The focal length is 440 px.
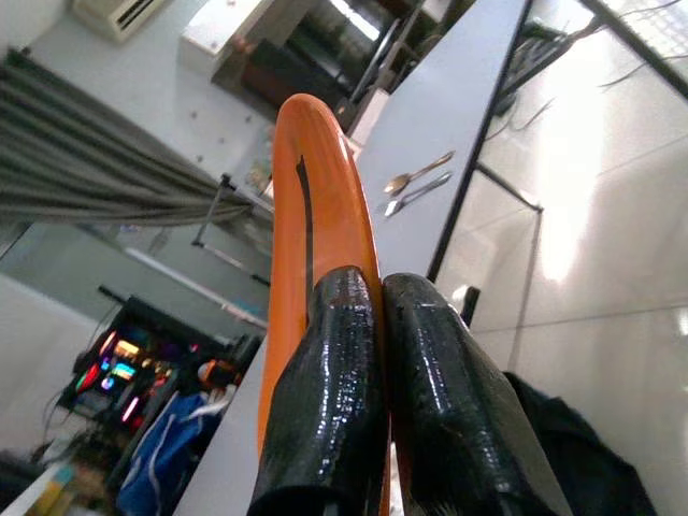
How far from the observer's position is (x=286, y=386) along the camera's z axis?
61mm

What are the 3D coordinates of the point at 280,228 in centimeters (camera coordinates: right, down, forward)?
(-2.9, -1.1, 19.8)

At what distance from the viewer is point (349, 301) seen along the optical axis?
0.078 metres

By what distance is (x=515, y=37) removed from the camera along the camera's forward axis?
683 mm

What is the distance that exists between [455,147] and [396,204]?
137mm

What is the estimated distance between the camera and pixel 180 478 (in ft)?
3.371

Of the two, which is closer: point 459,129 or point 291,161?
point 291,161

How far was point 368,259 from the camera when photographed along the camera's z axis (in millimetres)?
99

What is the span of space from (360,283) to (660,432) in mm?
1022

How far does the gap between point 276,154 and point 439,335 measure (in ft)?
0.486

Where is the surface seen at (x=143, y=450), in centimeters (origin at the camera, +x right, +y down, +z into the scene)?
(-48.5, 48.1, 105.1)

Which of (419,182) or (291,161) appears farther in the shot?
(419,182)

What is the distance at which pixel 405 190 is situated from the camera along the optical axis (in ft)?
2.366

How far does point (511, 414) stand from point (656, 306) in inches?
44.63

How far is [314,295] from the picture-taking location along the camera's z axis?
89 mm

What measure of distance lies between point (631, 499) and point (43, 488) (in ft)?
3.973

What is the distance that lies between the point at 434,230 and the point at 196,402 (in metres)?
0.944

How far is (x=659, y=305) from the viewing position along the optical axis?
961 mm

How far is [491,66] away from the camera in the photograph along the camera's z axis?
690mm

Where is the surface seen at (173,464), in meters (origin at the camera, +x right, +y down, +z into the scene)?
(-0.399, 0.498, 1.016)
